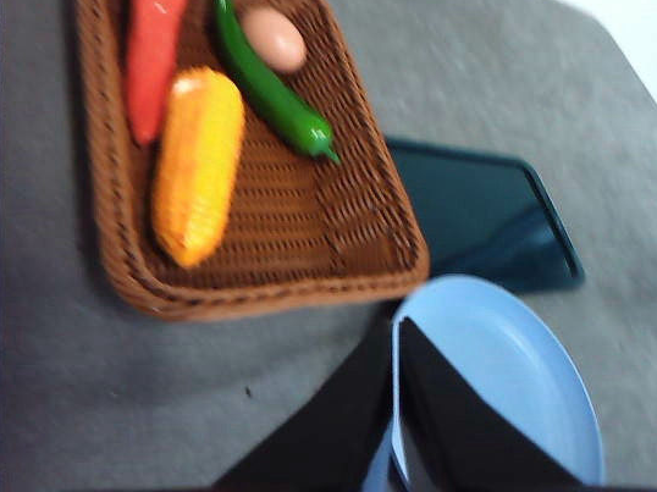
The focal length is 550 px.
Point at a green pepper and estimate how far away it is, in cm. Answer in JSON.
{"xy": [270, 89], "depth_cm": 41.3}
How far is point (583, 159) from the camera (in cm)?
75.1
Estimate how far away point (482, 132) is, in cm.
63.5
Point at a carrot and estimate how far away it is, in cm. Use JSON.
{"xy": [154, 28], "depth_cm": 36.0}
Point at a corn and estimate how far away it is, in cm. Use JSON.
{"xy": [198, 165], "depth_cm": 31.4}
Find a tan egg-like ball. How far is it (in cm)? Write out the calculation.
Pixel: (276, 38)
Edge pixels: (247, 11), (301, 65)
Size in pixels = √((301 − 247)² + (65 − 11)²) = 76 px
Real size ≈ 5.8 cm
Distance from the camera = focal length × real size ÷ size in pixels = 550 × 5.8 ÷ 76 = 42.0 cm
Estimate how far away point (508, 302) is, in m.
0.458
